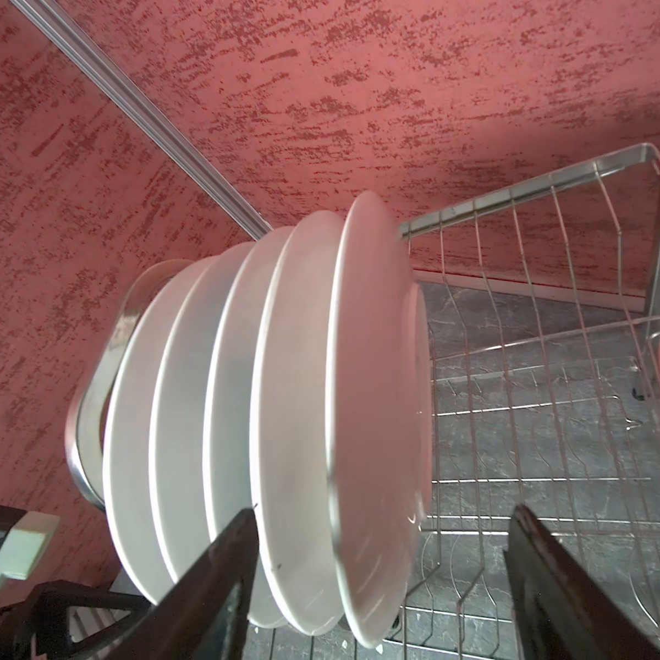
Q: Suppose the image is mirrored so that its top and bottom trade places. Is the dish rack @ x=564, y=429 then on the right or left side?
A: right
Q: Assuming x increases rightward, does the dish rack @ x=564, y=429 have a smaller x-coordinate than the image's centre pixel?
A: no
